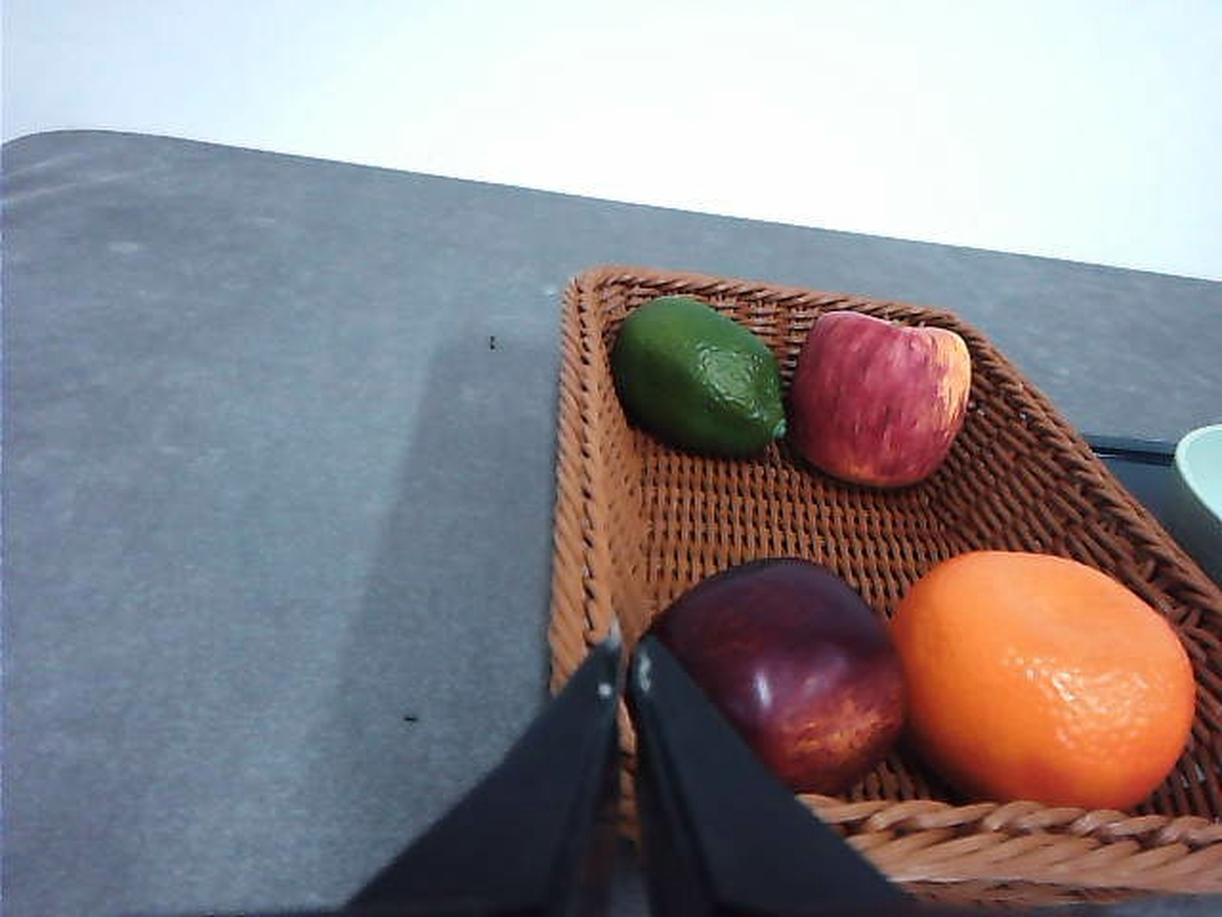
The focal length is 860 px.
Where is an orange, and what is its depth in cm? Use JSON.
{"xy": [1051, 686], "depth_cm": 21.0}
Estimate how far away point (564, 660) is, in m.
0.196
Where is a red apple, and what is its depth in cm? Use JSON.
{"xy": [881, 386], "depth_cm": 33.5}
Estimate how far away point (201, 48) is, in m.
0.635
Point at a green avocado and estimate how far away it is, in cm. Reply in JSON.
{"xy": [697, 381], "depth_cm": 35.0}
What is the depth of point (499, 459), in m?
0.373
